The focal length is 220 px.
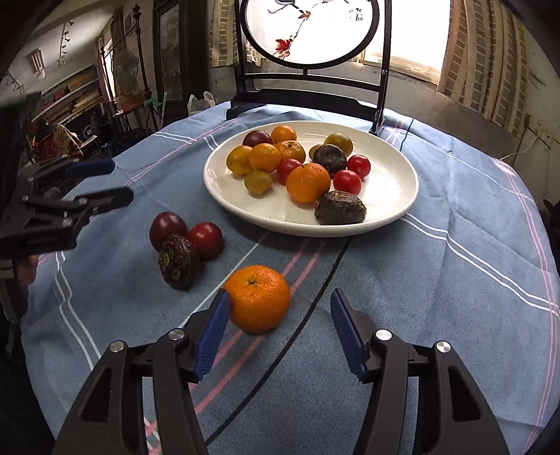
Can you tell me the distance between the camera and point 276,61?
1.178 ft

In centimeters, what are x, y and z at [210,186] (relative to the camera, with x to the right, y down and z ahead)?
(-7.0, -5.2, 20.1)

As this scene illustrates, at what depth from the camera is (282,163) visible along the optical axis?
23.1cm

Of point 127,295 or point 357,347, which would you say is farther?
point 127,295

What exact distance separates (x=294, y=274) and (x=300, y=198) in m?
0.075

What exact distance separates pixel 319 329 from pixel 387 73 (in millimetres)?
428

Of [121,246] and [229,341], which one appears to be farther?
[121,246]

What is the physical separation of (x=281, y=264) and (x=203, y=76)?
1661 millimetres

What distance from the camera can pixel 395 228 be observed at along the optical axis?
7.87 inches

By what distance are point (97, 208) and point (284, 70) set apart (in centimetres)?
131.2

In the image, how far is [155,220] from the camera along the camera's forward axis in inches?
6.86

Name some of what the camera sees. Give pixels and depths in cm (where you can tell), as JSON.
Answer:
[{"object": "dark plum", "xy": [167, 228], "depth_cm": 16.9}, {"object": "round bird-painted screen", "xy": [311, 31]}, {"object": "dark brown fruit", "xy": [178, 261], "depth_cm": 14.9}, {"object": "red tomato", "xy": [205, 240], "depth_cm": 17.0}, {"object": "white plate", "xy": [391, 209]}]

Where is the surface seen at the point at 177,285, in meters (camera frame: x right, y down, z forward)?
(-0.083, 0.037, 0.155)

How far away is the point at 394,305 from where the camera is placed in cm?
14.4

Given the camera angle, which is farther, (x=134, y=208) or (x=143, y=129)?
(x=143, y=129)

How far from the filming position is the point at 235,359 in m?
0.127

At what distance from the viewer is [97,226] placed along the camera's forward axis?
212 millimetres

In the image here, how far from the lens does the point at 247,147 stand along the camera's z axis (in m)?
0.238
